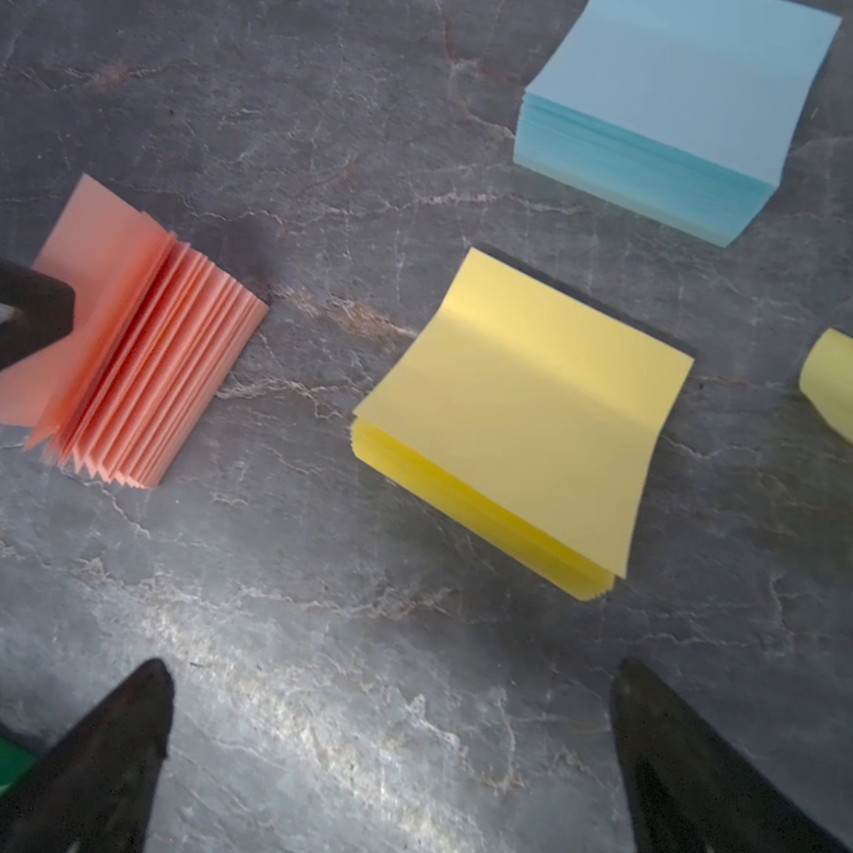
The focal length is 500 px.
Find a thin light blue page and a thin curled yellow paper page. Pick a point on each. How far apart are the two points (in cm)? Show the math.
Thin light blue page: at (687, 58), depth ~ 16.5 cm
Thin curled yellow paper page: at (528, 393), depth ~ 15.2 cm
Offset across the image ~ 11.8 cm
Depth offset = 16.5 - 15.2 = 1.3 cm
Distance = sqrt(offset across the image**2 + depth offset**2) = sqrt(11.8**2 + 1.3**2) = 11.9 cm
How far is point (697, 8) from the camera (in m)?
0.169
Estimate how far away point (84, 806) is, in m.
0.071
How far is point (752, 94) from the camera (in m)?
0.156
